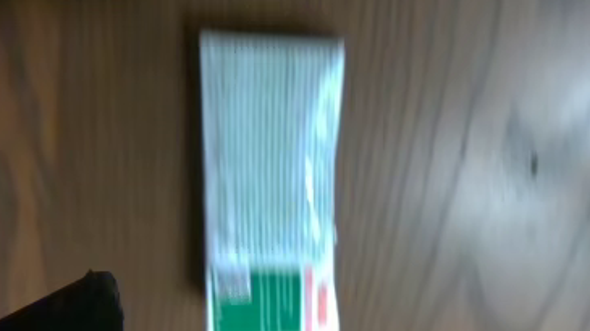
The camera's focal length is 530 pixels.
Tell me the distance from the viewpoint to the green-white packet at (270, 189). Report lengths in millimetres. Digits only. 193
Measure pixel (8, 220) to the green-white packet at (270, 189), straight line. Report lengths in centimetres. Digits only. 11.3
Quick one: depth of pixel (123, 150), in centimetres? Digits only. 22.1
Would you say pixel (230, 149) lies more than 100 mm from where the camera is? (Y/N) Y.
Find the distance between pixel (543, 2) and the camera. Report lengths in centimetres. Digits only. 19.7
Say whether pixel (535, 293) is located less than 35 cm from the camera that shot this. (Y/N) Y.
